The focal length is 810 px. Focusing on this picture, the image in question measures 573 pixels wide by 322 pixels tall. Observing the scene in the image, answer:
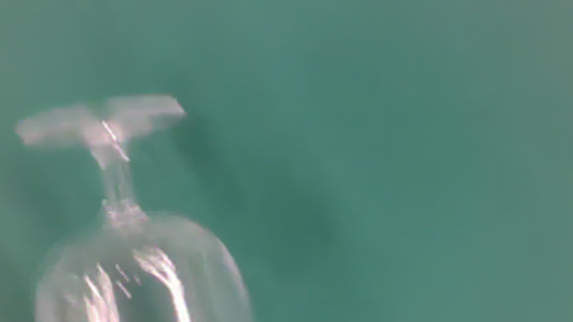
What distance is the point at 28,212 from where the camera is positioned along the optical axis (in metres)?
0.37

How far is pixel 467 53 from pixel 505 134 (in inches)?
1.66

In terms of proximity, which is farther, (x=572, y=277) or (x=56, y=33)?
(x=572, y=277)

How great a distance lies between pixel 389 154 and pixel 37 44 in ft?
0.55

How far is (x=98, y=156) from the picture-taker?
37.0 cm

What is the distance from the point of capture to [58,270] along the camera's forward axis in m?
0.37

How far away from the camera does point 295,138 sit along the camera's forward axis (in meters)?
0.38

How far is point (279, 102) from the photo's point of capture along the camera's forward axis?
0.38 m

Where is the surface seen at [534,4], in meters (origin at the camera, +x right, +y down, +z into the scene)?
(0.114, -0.072, 0.384)

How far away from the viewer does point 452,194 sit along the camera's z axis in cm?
38.6

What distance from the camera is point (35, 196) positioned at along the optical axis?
0.37 meters

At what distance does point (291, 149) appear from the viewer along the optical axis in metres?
0.38

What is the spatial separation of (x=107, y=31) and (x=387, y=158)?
0.460 ft

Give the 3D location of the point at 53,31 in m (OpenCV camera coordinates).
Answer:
(-0.104, -0.057, 0.365)

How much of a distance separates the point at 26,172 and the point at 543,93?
0.792ft

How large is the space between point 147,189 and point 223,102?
5.3cm

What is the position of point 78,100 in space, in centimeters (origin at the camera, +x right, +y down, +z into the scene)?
(-9.4, -2.7, 36.8)

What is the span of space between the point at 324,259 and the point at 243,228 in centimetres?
4.1

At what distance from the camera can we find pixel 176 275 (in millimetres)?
369

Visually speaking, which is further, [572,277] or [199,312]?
[572,277]
